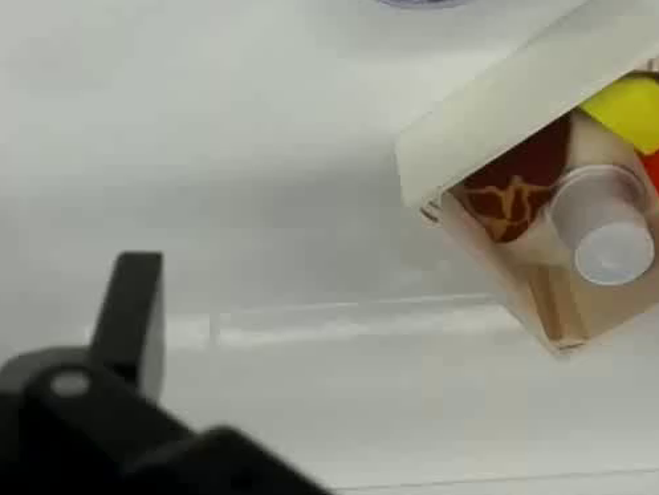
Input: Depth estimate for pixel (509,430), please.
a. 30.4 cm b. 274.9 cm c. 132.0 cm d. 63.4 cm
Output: d. 63.4 cm
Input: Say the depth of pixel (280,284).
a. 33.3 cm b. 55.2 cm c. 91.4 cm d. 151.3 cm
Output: b. 55.2 cm
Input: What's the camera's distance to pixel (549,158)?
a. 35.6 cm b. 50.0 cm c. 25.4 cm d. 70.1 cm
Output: b. 50.0 cm
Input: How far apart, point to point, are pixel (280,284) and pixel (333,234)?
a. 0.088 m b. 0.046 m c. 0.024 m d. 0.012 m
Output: b. 0.046 m
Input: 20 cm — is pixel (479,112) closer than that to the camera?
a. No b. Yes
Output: a. No
